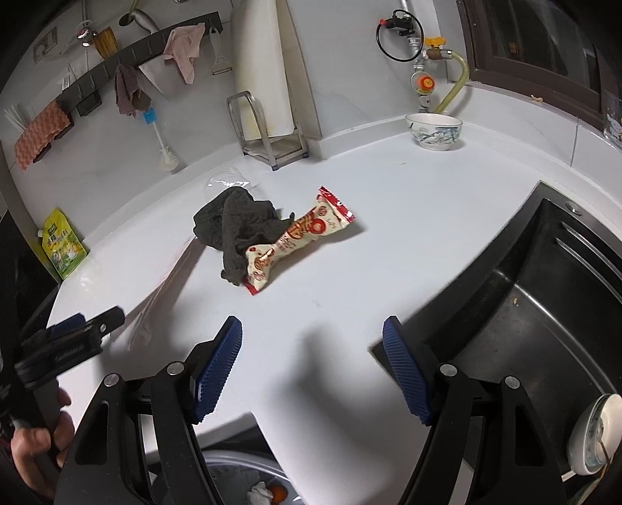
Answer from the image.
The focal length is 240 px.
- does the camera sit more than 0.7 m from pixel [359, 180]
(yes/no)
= no
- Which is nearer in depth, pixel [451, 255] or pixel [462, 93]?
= pixel [451, 255]
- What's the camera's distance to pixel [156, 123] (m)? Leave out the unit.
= 0.411
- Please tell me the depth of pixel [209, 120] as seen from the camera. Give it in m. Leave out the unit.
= 0.483
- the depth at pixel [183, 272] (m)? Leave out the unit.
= 0.272
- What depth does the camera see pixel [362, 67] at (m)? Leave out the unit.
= 0.345
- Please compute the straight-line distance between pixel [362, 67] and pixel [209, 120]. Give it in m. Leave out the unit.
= 0.385
